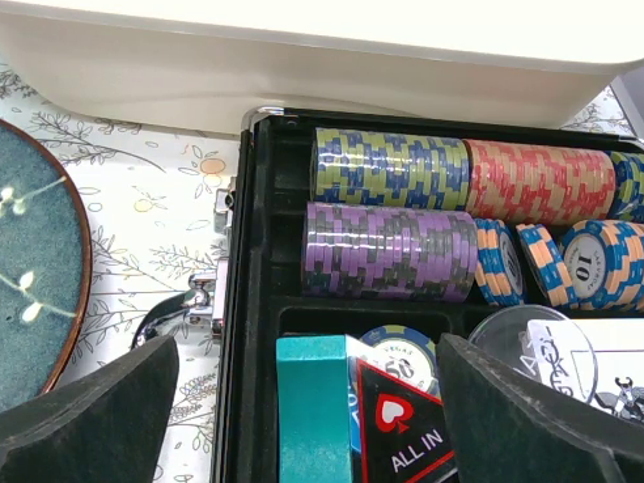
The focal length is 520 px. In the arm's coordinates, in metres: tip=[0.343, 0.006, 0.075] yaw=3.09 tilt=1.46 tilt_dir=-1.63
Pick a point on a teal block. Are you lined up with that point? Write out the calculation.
Teal block: at (317, 465)
Where the gripper would land, going straight down: (297, 390)
Offset right in the picture ≈ 0.008 m
Offset up in the picture ≈ -0.023 m
Picture right, in the arm's axes = (cos(yaw), sin(yaw)) = (cos(3.09), sin(3.09)) = (-0.999, 0.052)
Picture up, in the arm's axes = (-sin(yaw), cos(yaw)) = (-0.052, -0.999)
Move = offset right × picture right + offset up × picture up = 0.008 × (-0.999, 0.052) + (-0.023) × (-0.052, -0.999) = (-0.007, 0.023) m
Goal = tip + move = (0.343, 0.006) + (-0.007, 0.023) = (0.336, 0.029) m
Distance to move = √((-0.007)² + 0.023²) = 0.024 m
Lined up (within 0.02 m)? 0.024 ≥ 0.02, so no
